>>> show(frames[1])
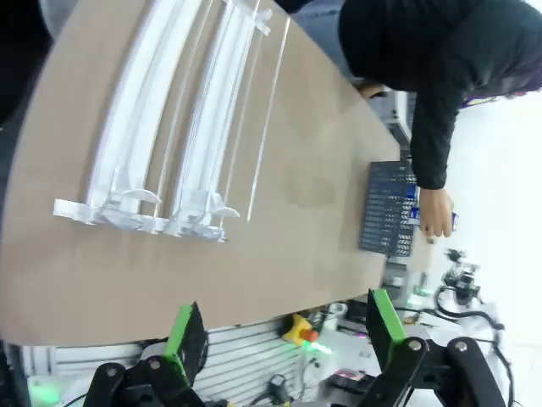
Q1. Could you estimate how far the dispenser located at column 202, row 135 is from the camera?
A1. 40.2 centimetres from the camera.

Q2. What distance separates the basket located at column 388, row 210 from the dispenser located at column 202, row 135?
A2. It's about 64.6 centimetres.

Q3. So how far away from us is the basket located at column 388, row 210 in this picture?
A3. It's roughly 87.2 centimetres from the lens.

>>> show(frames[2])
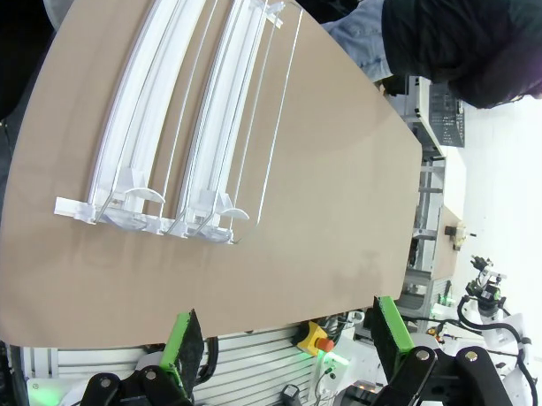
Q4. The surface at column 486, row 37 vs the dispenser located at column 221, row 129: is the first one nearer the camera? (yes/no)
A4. no

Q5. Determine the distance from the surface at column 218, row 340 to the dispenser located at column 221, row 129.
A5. Somewhere around 44.8 centimetres.

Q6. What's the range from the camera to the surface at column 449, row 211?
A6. I'd say 241.0 centimetres.

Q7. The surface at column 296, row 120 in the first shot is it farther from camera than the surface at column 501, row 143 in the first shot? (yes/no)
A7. no

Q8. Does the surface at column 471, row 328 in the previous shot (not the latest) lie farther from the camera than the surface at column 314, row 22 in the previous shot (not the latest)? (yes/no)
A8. yes

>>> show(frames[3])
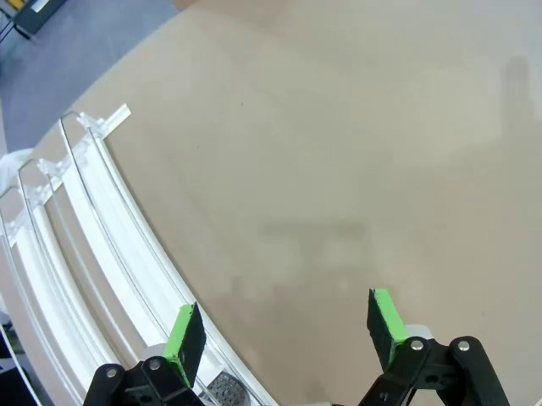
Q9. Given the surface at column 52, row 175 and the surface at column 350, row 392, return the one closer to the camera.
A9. The nearer one is the surface at column 350, row 392.

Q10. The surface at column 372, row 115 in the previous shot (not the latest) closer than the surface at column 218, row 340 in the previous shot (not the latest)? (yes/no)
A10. no

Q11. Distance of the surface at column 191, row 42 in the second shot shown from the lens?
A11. Somewhere near 37.6 centimetres.

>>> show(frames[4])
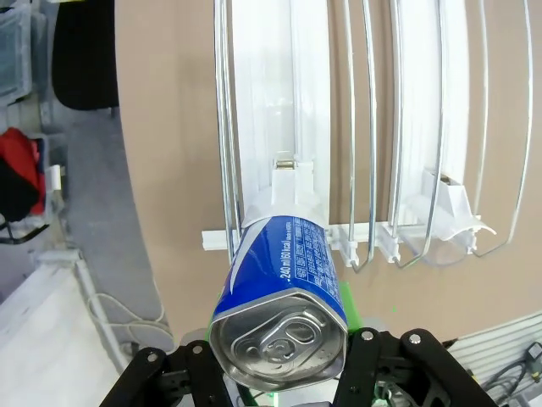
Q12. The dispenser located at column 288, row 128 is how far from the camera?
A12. It's roughly 20.7 centimetres from the lens.

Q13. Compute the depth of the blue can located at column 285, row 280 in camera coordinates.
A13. 10.5 centimetres.

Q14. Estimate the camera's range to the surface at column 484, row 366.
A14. The surface at column 484, row 366 sits about 54.4 centimetres away.

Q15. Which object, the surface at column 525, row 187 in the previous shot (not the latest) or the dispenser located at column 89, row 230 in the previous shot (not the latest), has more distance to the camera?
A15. The dispenser located at column 89, row 230 in the previous shot (not the latest) is more distant.

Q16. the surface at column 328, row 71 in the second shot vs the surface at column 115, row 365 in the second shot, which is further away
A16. Probably the surface at column 328, row 71 in the second shot.

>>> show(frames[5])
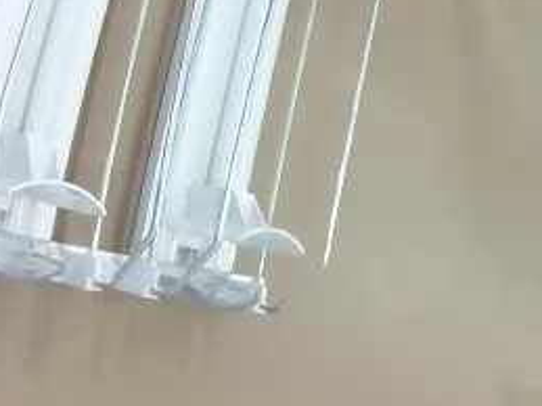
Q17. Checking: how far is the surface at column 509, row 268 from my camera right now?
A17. It's about 66.7 centimetres away.

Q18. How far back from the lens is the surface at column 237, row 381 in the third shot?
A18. That's 22.7 centimetres.

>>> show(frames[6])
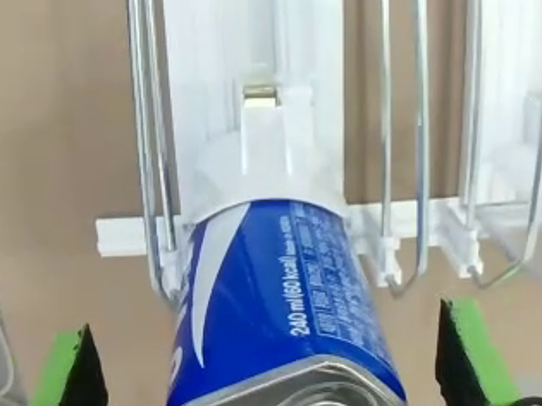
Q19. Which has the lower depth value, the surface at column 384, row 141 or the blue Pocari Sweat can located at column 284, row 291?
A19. The blue Pocari Sweat can located at column 284, row 291 is closer.

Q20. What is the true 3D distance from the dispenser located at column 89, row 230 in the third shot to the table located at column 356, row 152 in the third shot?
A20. I get 26.4 centimetres.

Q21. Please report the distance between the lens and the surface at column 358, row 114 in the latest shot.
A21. That's 23.7 centimetres.

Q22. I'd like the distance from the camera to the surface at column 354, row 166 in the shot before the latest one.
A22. I'd estimate 51.4 centimetres.

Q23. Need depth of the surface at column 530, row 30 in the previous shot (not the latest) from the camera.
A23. About 66.1 centimetres from the camera.

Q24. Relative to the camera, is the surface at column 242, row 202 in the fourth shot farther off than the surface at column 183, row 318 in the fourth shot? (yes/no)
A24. no

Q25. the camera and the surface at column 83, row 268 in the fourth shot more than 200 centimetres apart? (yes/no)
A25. no

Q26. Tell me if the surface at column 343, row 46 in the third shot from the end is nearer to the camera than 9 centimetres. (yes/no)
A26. no

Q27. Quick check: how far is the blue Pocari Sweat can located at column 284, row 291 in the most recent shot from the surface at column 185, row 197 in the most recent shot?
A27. Roughly 11.7 centimetres in a straight line.

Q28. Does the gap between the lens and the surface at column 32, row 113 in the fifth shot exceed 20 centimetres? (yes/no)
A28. yes

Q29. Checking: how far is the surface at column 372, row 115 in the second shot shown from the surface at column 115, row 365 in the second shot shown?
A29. About 80.7 centimetres, straight-line.

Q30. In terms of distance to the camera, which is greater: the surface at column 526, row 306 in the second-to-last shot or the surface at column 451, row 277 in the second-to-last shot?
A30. The surface at column 526, row 306 in the second-to-last shot is the more distant one.

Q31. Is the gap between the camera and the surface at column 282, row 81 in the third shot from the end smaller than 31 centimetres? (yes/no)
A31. yes

